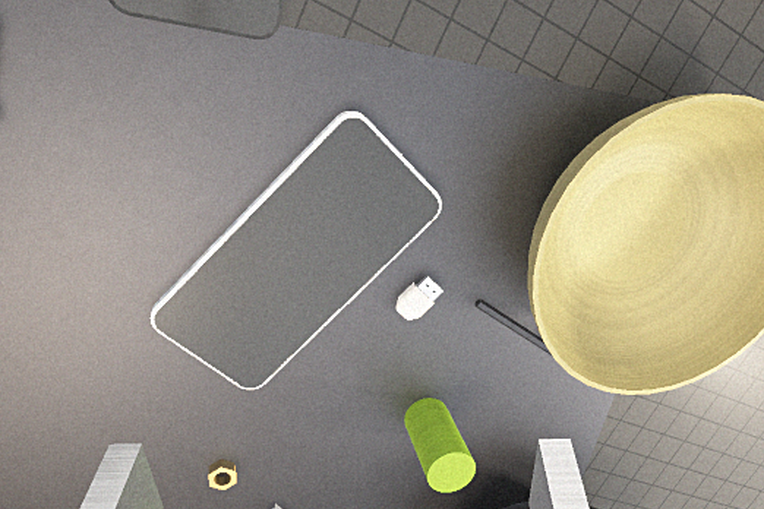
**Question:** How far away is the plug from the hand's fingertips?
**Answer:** 27.7 centimeters in a straight line.

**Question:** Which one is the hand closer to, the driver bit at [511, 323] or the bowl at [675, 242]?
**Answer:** It's the driver bit.

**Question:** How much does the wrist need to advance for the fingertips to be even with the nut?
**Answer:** The nut: 20.2 centimeters.

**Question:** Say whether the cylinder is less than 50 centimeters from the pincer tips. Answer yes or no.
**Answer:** Yes

